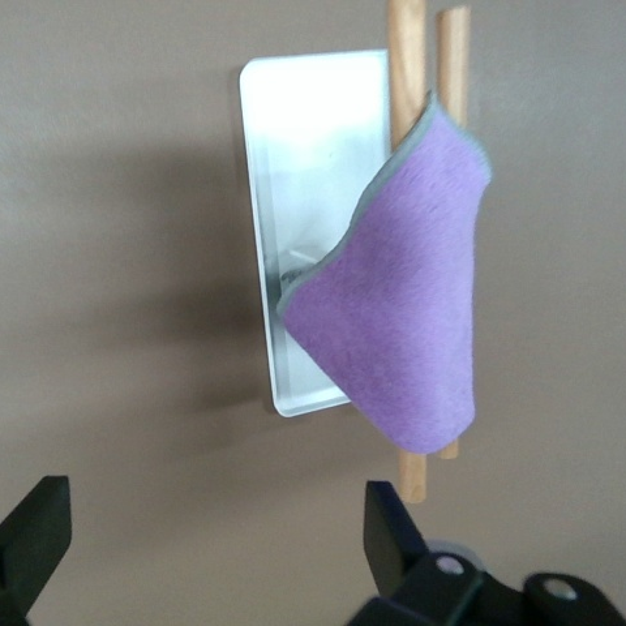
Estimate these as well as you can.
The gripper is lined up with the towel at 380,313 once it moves 7.1 cm to the right and 5.8 cm up.
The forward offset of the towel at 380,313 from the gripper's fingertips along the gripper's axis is 8.0 cm.
